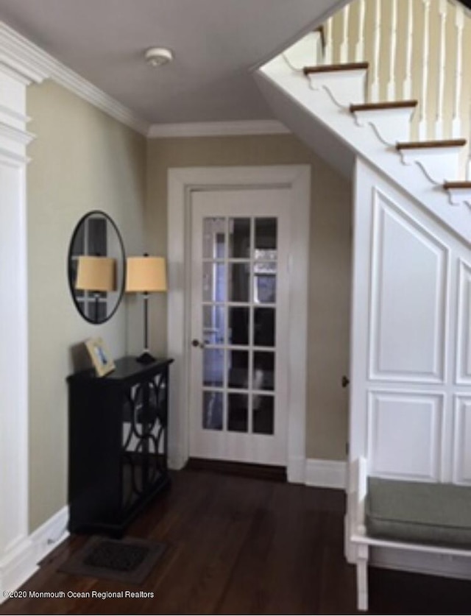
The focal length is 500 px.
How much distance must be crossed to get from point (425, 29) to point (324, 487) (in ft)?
9.15

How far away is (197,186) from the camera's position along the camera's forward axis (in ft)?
11.9

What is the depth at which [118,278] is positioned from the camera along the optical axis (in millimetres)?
3338

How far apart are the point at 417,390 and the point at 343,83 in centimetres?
150

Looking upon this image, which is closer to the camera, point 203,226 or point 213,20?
point 213,20

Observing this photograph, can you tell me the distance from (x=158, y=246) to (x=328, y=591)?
96.2 inches

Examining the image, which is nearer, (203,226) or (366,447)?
(366,447)

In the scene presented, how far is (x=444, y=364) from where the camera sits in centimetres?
238

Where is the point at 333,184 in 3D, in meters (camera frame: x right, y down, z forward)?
(0.65, -0.82, 3.34)

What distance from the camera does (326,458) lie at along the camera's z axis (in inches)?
135

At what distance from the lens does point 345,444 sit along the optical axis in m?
3.40

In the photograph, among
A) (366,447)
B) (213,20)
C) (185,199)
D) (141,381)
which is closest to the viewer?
(213,20)

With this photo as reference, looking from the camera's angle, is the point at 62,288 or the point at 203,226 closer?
the point at 62,288

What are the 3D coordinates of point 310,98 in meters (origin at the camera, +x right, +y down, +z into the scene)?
(0.36, -1.00, 2.41)

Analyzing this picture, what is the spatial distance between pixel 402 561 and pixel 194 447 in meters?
1.74

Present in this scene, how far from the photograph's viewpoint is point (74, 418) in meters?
2.75

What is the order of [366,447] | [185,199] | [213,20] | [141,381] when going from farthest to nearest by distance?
[185,199]
[141,381]
[366,447]
[213,20]

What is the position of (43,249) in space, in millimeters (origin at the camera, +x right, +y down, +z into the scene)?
(-956, -290, 2514)

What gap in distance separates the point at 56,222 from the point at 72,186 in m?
0.27

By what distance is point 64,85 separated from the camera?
2627mm

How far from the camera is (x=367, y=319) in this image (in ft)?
7.94

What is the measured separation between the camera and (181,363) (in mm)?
3680

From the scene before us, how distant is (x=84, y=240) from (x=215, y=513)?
5.87 feet
